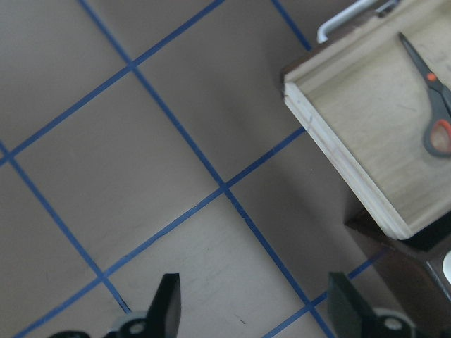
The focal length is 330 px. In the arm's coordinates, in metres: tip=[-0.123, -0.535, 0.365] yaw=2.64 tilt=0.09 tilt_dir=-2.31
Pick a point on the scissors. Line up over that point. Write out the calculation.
Scissors: at (437, 134)
Going straight down, the gripper lands at: (230, 200)
Error right in the picture ≈ 0.272 m
Error up in the picture ≈ 0.098 m
Picture right, in the arm's axes = (cos(yaw), sin(yaw)) = (cos(2.64), sin(2.64)) = (-0.877, 0.481)
Picture up, in the arm's axes = (-sin(yaw), cos(yaw)) = (-0.481, -0.877)
Move = error right × picture right + error up × picture up = 0.272 × (-0.877, 0.481) + 0.098 × (-0.481, -0.877) = (-0.286, 0.045) m
Goal = tip + move = (-0.123, -0.535) + (-0.286, 0.045) = (-0.409, -0.490) m
Distance to move = √((-0.286)² + 0.045²) = 0.290 m
Lined up before moving (within 0.02 m)? 0.290 ≥ 0.02, so no
